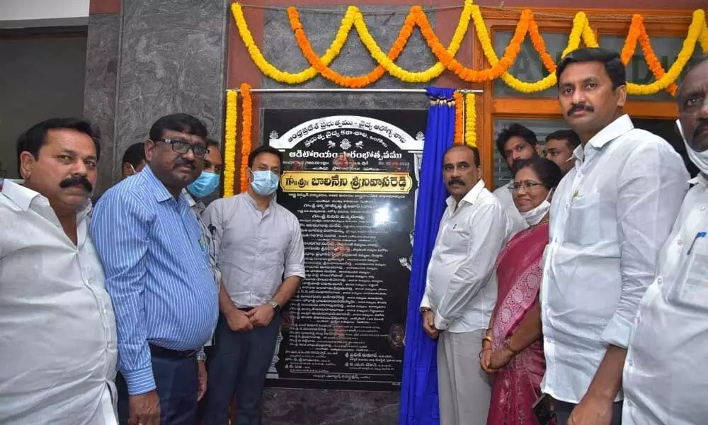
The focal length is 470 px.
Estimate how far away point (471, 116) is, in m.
3.475
